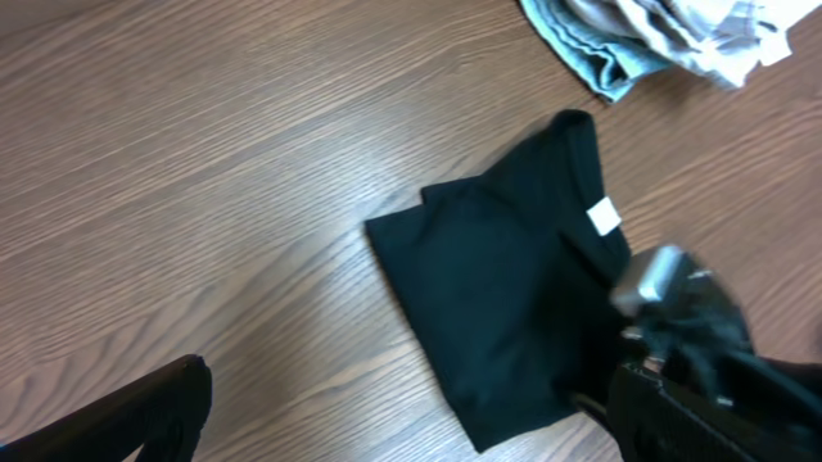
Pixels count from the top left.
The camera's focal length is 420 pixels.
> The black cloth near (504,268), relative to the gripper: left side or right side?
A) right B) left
A
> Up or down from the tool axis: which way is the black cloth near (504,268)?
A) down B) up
A
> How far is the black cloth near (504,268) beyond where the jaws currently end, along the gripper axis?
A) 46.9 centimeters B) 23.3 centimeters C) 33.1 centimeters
B
